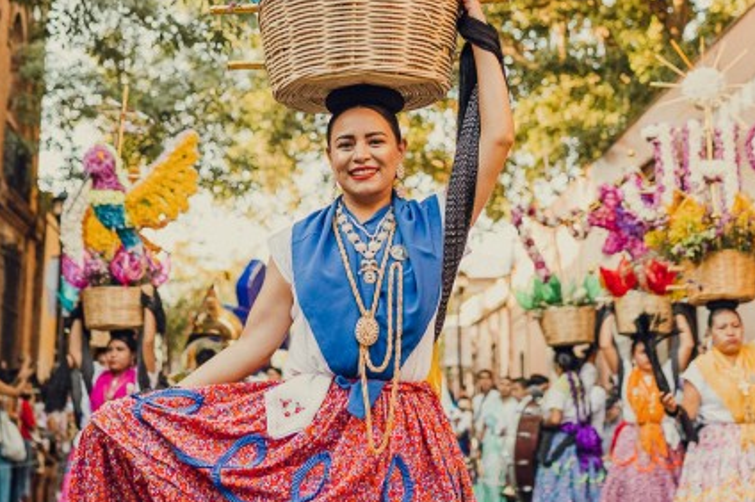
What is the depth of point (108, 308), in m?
10.898
